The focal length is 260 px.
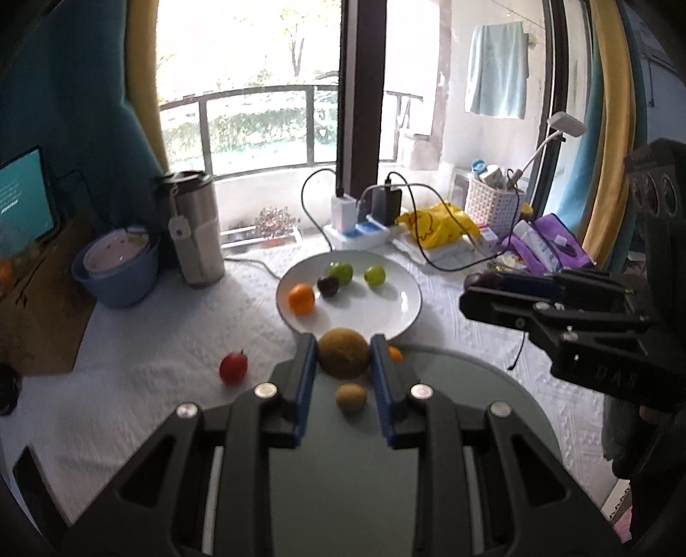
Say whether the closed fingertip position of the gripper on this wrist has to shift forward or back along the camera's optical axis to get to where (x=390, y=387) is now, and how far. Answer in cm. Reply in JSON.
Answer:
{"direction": "back", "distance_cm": 4.9}

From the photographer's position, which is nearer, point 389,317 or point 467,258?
point 389,317

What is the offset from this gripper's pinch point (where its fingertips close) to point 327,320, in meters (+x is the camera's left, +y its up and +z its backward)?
(0.015, -0.018, -0.181)

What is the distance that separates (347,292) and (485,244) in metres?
0.283

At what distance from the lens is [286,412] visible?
0.073 metres

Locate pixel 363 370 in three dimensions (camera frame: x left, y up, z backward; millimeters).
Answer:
(-10, -42, -111)

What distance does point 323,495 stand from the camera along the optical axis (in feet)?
0.505

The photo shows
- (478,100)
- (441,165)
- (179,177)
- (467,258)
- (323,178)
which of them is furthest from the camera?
(441,165)

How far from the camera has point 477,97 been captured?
1217mm

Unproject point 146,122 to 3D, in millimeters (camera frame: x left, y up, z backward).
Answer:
(261, 207, -234)

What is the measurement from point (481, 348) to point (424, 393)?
9.86 inches

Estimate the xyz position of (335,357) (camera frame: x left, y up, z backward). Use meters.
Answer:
(0.002, -0.035, -0.108)

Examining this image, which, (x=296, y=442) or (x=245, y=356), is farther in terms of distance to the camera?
(x=245, y=356)

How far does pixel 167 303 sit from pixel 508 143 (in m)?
1.824

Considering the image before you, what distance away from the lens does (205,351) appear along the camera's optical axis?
266 millimetres

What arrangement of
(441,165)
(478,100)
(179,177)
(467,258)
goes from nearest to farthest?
1. (179,177)
2. (467,258)
3. (478,100)
4. (441,165)

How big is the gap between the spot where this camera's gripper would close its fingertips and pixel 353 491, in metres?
0.140

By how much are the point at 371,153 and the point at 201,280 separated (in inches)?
15.23

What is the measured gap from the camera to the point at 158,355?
249 millimetres

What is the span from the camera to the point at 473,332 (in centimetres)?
30.0

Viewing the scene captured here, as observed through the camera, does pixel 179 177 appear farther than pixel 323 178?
No

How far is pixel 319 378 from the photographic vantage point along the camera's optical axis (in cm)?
25.0

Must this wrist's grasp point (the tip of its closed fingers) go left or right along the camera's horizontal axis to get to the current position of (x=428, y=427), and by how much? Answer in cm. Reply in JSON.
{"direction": "right", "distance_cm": 2.5}

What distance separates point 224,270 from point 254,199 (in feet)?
4.748

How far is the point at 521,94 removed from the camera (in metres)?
0.946

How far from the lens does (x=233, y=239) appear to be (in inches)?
65.01

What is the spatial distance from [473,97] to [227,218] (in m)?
1.845
